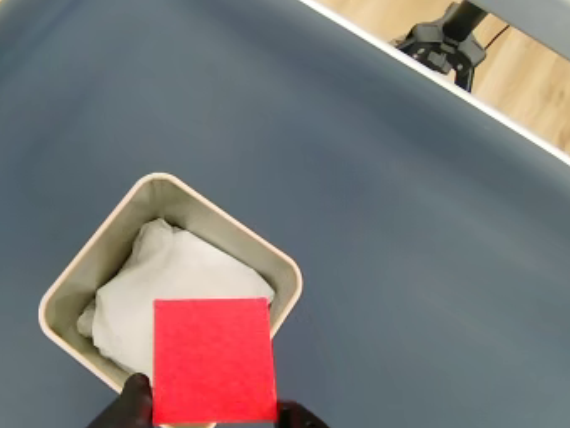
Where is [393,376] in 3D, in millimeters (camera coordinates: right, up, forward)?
(43, -63, 290)

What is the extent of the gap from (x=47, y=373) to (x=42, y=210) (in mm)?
66

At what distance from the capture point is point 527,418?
0.291m

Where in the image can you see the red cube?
[215,361]

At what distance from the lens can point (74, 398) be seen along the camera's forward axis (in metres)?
0.267

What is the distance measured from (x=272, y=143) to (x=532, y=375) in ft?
0.480

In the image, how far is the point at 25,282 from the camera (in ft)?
0.919

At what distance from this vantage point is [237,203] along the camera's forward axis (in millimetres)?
307

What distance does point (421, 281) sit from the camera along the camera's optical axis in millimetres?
306

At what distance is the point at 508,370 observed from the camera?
0.976 feet

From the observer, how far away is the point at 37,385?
0.874 feet

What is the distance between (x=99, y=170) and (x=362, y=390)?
136 millimetres

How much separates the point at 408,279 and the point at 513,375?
0.060 m

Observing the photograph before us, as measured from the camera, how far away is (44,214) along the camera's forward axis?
0.292 metres

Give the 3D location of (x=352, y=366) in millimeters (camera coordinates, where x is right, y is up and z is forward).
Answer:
(27, -58, 289)
